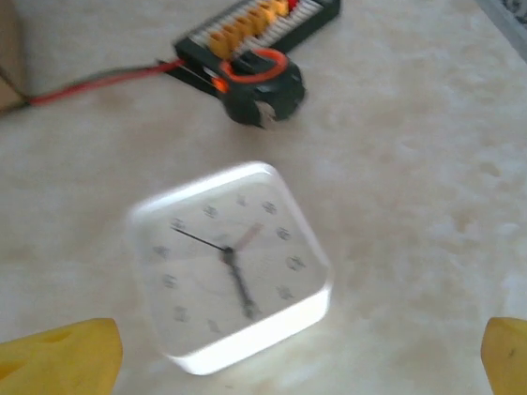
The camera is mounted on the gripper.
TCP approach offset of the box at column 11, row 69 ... 0.225 m.
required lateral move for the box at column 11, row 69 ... Left.
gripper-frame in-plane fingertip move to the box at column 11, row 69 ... Left 0.219 m; up 0.040 m.
